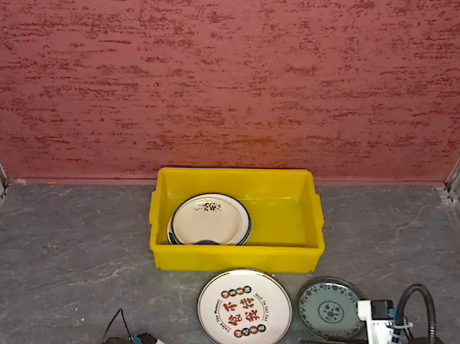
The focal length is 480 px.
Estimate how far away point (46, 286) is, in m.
1.041
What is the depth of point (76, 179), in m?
1.289
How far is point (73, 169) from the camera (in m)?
1.249
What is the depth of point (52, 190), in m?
1.233
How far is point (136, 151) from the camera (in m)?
1.205
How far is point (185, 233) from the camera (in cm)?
107.9
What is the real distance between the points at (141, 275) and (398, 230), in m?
0.627
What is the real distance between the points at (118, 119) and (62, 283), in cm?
40.2
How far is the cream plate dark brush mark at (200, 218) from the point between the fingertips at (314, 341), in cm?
42.1
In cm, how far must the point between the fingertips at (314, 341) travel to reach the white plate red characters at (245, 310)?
22.1
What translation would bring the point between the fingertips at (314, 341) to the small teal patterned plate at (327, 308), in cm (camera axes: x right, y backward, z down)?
7.3, -20.2, -2.2
